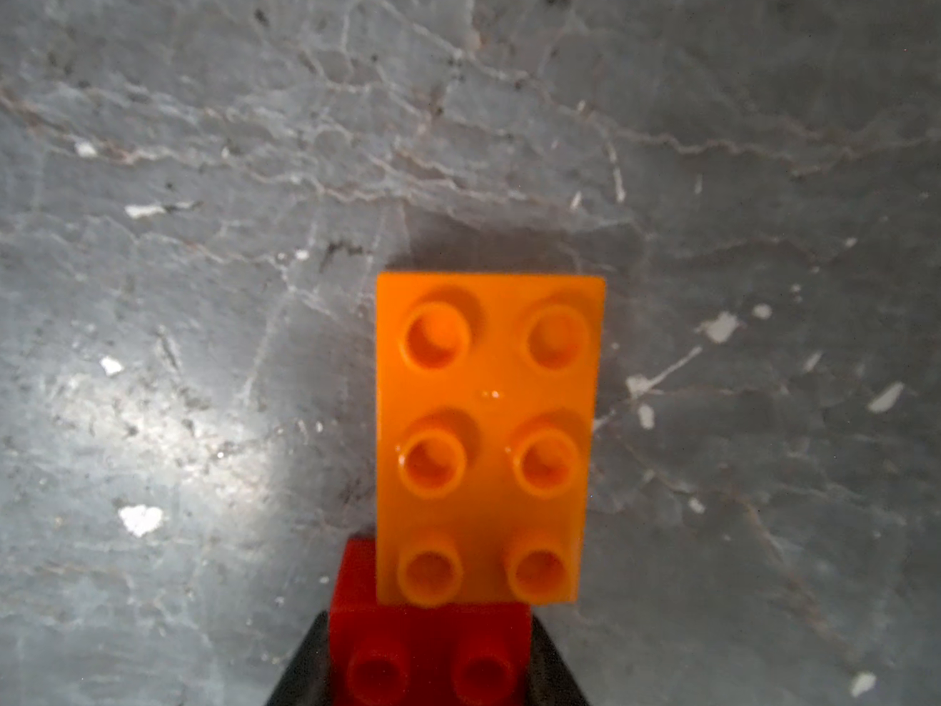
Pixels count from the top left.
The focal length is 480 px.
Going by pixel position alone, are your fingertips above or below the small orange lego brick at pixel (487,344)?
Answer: below
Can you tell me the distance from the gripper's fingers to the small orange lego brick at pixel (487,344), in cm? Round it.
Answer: 6 centimetres
